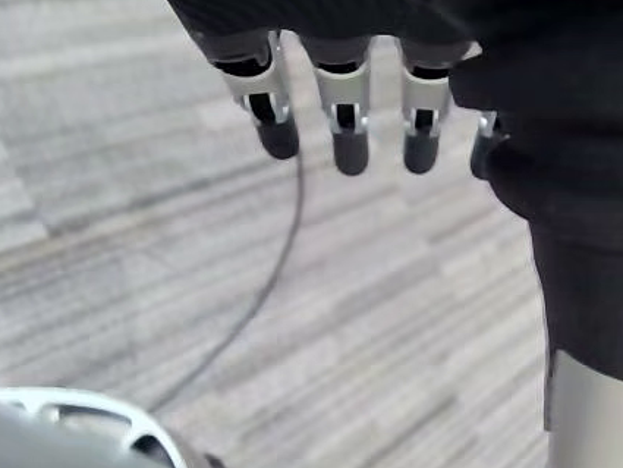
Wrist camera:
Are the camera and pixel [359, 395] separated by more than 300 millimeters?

Yes

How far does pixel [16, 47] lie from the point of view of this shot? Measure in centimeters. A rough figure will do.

Around 62 centimeters.

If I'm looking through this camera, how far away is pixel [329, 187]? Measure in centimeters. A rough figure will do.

Depth: 70 centimeters.

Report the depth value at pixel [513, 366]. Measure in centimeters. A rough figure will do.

71 centimeters from the camera.

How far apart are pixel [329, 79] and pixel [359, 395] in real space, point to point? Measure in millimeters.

About 544 millimeters, straight-line.

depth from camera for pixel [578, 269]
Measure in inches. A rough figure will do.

I'd say 2 inches.

